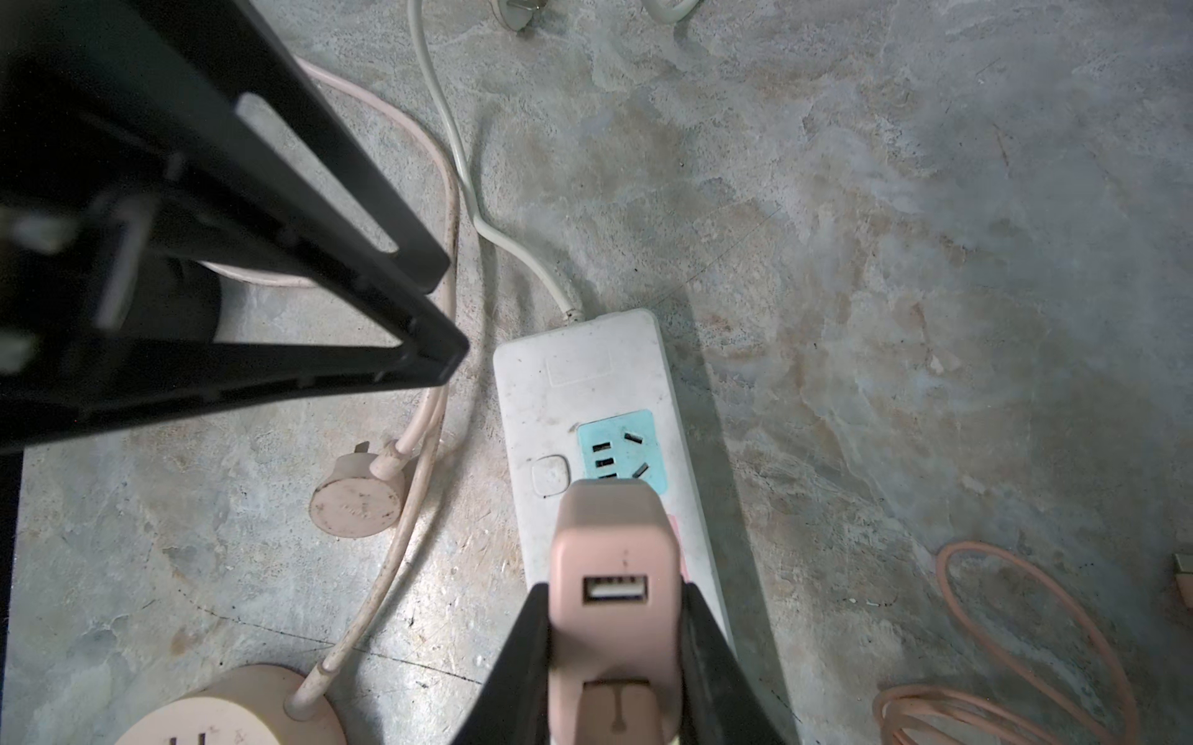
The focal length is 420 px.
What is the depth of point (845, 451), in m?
0.202
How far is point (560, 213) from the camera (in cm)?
23.9
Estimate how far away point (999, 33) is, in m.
0.240
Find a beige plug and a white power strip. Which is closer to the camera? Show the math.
Beige plug: pixel (615, 686), depth ≈ 6.6 cm
White power strip: pixel (586, 394), depth ≈ 18.6 cm
Depths: 6.6 < 18.6
Closer to the camera: beige plug
